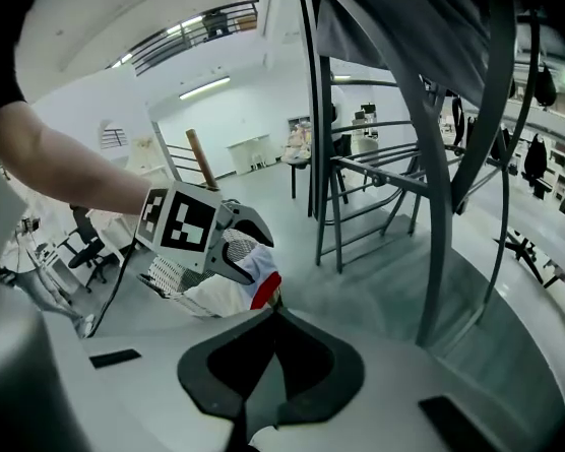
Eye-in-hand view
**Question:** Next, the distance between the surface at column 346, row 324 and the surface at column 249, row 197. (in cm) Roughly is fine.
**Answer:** Estimated: 176 cm.

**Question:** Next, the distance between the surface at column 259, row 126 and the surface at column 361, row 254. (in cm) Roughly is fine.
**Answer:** Estimated: 385 cm.

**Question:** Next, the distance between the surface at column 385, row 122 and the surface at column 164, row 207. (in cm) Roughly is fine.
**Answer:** Estimated: 51 cm.

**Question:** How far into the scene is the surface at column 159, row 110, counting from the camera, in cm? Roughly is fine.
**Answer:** 265 cm, roughly.

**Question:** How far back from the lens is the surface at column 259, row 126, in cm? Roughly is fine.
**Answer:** I'd estimate 340 cm.

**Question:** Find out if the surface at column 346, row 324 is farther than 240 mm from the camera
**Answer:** Yep

